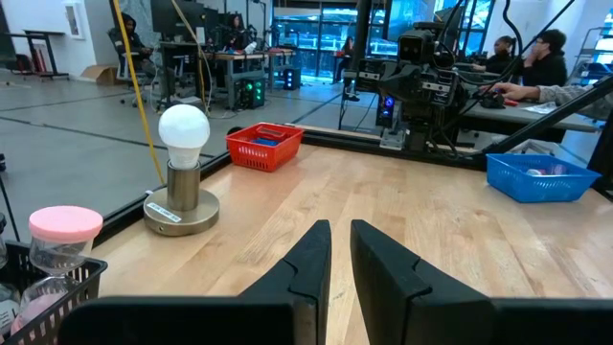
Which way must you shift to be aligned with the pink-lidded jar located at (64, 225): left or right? Left
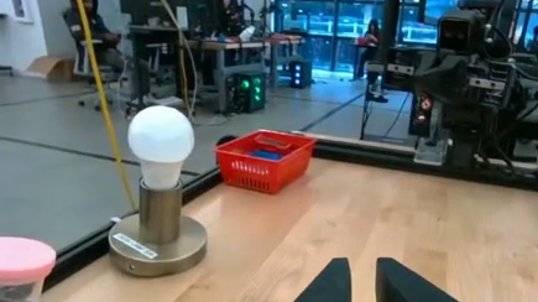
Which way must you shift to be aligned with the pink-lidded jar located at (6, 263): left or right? Left
